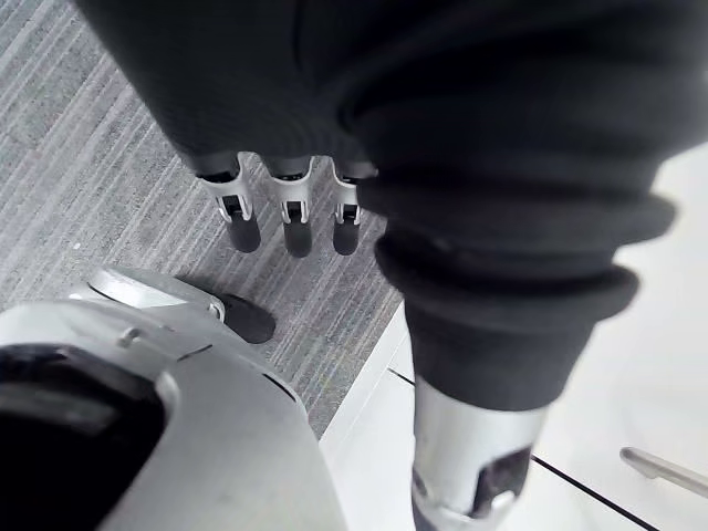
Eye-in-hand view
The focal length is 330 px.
[request] Looking at this photo, what's the depth of the floor at (x=90, y=166), in mm? Use a full sentence.
[reply] From where the picture was taken, the floor at (x=90, y=166) is about 484 mm away.
[request] How far from the camera would you say pixel (x=538, y=492) is, in mm? Use a full sentence.
[reply] From the viewpoint of this photo, pixel (x=538, y=492) is 251 mm away.
[request] Find how much deeper pixel (x=114, y=118) is than pixel (x=507, y=491) in this image. (in mm) Use a full sentence.
[reply] Taking pixel (x=507, y=491) as the reference, pixel (x=114, y=118) is farther away by 408 mm.
[request] How long would a straight line from the floor at (x=90, y=166) to pixel (x=351, y=303) be, in mm? Use a full sentence.
[reply] Going straight from the floor at (x=90, y=166) to pixel (x=351, y=303) covers 442 mm.
[request] From this vantage point, how far off is pixel (x=351, y=303), in mm? Tell me briefly.
[reply] The z-distance from the camera to pixel (x=351, y=303) is 595 mm.
[request] Camera-to-pixel (x=204, y=219) range, in mm? Tell me briefly.
[reply] The depth at pixel (x=204, y=219) is 525 mm.
[request] depth from camera for pixel (x=104, y=134)
(in mm) Tell me briefly.
[reply] The camera sees pixel (x=104, y=134) at a depth of 486 mm.
